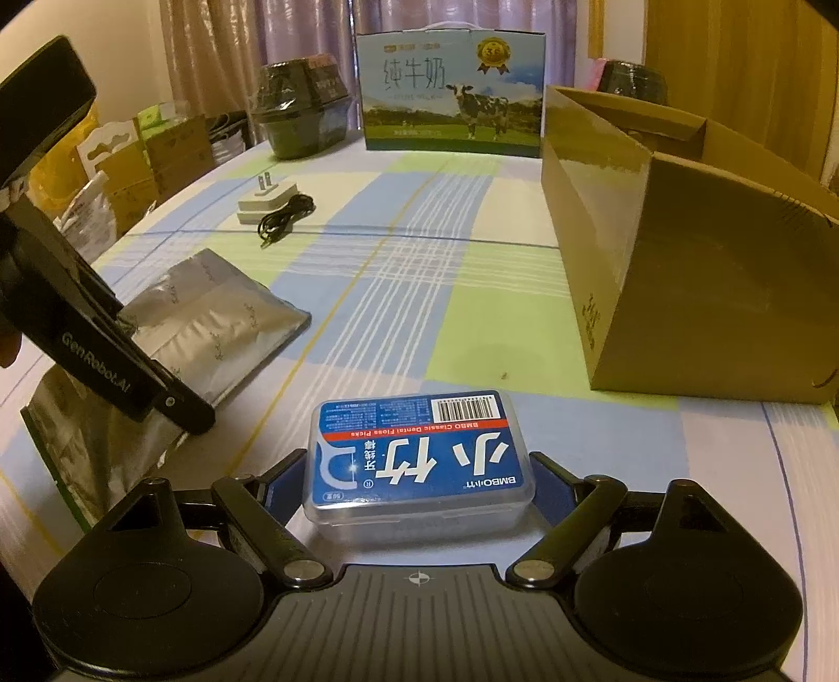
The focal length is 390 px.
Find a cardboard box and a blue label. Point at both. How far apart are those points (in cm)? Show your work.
Cardboard box: pixel (700, 249), depth ≈ 13.2 cm
Blue label: pixel (447, 444), depth ≈ 12.9 cm
Gap in the image plane ≈ 13.5 cm
Depth gap = 13.2 - 12.9 = 0.3 cm
Distance = √(gap in the image plane² + depth gap²) = √(13.5² + 0.3²) = 13.5 cm
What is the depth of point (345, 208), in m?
0.399
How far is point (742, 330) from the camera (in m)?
0.152
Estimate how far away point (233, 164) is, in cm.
60.0
